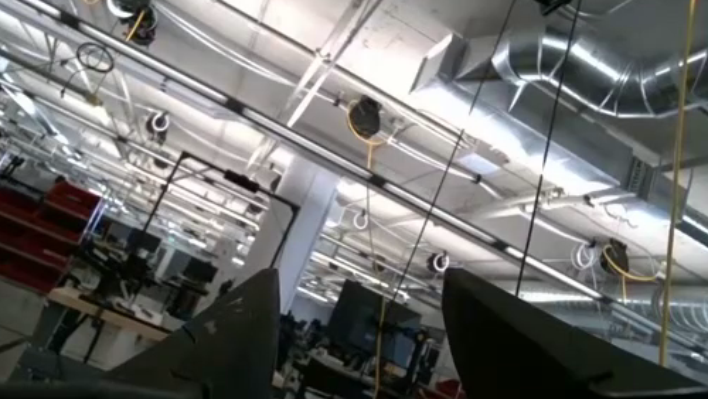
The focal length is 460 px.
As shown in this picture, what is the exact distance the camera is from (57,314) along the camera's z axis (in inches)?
79.74

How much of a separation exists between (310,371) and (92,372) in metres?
1.220

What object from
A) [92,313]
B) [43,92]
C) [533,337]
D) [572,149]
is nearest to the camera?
[533,337]

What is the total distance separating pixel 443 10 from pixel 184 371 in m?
2.585

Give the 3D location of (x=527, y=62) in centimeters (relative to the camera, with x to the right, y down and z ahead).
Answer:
(74.1, -58.7, 205.4)

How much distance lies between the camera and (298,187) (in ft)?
11.528

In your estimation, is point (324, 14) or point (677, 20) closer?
point (677, 20)

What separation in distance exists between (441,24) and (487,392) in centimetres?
261.0

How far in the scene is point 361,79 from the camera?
3.030 metres

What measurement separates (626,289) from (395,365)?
2.299 m

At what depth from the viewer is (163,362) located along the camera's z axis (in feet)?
0.199

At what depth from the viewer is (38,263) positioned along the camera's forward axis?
285.7 cm

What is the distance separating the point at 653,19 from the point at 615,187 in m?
0.918

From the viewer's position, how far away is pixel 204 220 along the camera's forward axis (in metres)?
4.003

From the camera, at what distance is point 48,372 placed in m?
1.849

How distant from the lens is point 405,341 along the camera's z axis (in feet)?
9.569

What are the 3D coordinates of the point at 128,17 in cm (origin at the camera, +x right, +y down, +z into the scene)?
(-165.7, -133.4, 327.5)

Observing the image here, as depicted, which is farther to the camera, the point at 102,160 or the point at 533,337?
the point at 102,160

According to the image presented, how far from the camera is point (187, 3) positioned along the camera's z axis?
9.925 ft

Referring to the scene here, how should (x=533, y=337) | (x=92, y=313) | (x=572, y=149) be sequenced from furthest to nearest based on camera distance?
(x=572, y=149) → (x=92, y=313) → (x=533, y=337)

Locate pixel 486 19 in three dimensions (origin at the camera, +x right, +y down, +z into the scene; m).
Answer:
(0.651, -0.896, 2.363)

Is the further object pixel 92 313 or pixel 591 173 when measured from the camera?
pixel 591 173

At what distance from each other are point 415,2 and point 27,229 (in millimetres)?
2873
